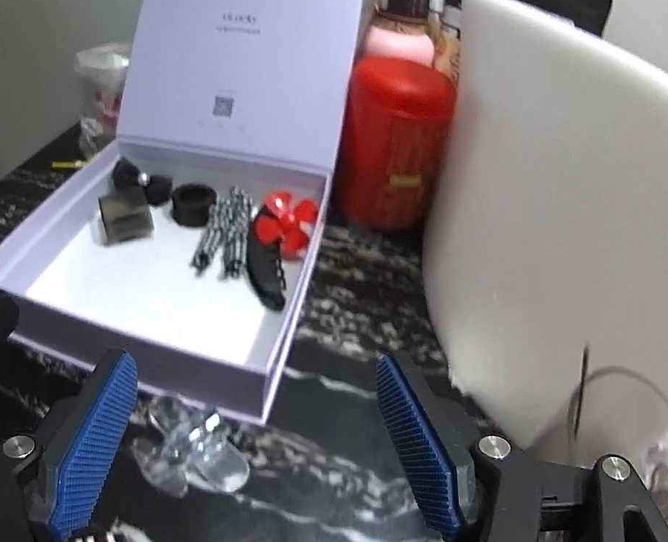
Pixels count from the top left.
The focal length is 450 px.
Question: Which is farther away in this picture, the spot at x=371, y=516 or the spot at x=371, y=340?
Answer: the spot at x=371, y=340

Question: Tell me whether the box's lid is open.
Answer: Yes, the box's lid is open.

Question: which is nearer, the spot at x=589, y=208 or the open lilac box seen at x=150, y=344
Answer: the spot at x=589, y=208

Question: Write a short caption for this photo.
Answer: A gripper reaches toward an open pale purple box of hair accessories on a dark marbled surface.

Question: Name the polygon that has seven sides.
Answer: A heptagon

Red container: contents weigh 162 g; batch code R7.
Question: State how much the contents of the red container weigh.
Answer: The contents of the red container weigh 162 g.

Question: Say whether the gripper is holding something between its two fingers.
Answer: No, the gripper's fingers are apart and nothing is held between them.

